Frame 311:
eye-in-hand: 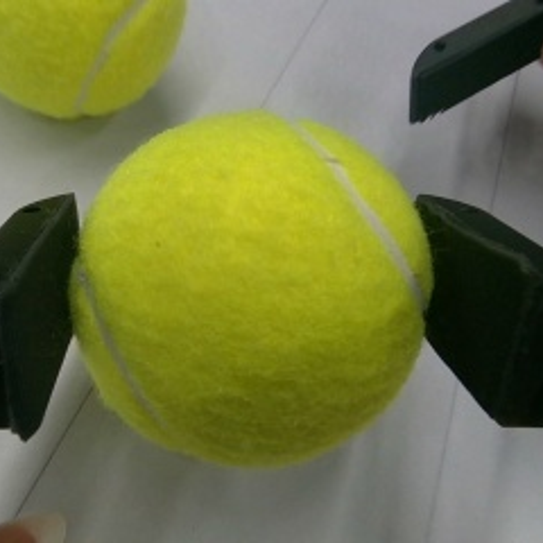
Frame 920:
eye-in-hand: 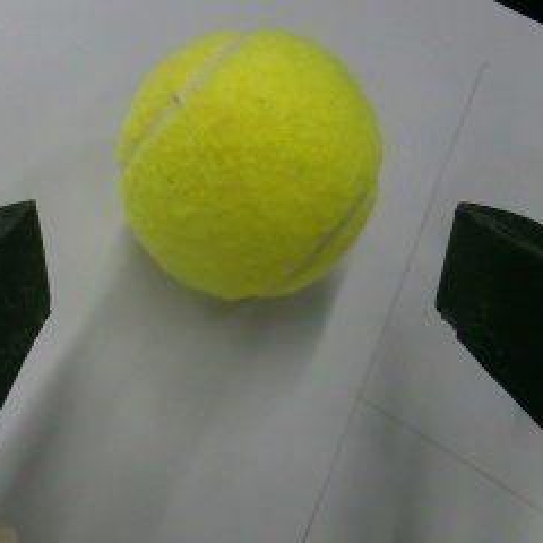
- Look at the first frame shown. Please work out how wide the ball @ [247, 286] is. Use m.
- Looks like 0.062 m.
